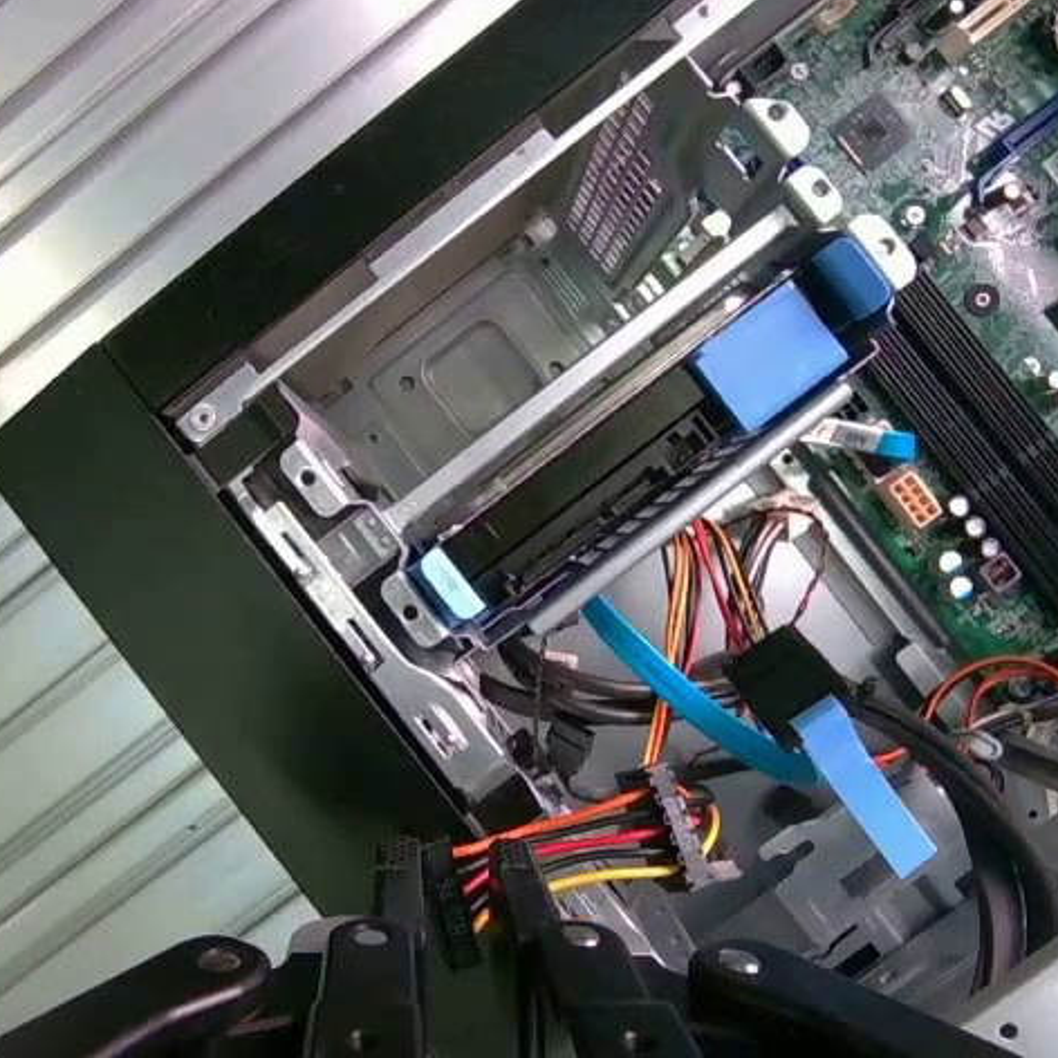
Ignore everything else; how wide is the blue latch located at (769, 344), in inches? 1.1 inches
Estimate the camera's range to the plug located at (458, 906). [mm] 167 millimetres
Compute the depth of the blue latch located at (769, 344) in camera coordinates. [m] 0.184 metres
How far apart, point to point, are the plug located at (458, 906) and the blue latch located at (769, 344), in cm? 13.0 centimetres
